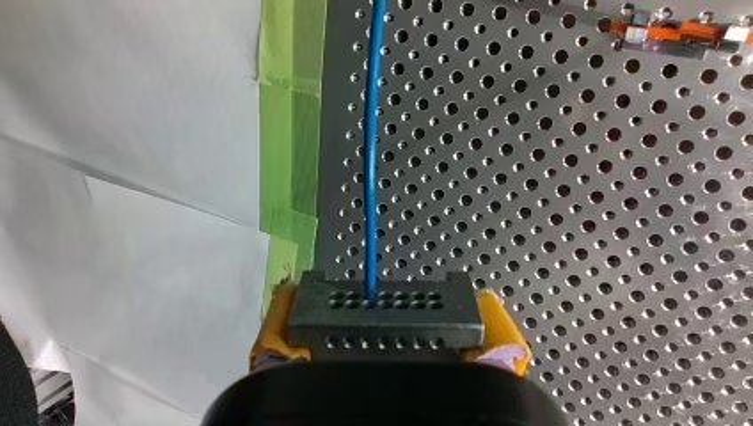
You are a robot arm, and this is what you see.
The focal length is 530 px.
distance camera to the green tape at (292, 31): 0.373 meters.
